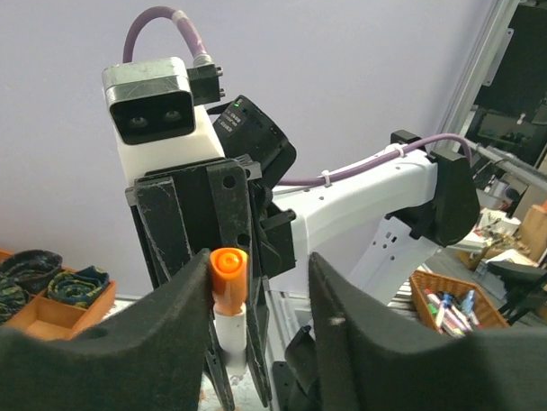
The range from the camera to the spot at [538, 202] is 420 centimeters.
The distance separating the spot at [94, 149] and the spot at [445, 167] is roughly 57 centimeters.
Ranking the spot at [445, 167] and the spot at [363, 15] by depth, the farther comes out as the spot at [363, 15].
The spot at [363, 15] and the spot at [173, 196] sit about 59 centimeters from each other.
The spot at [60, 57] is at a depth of 61 centimeters.
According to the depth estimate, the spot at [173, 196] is 21 centimeters from the camera.
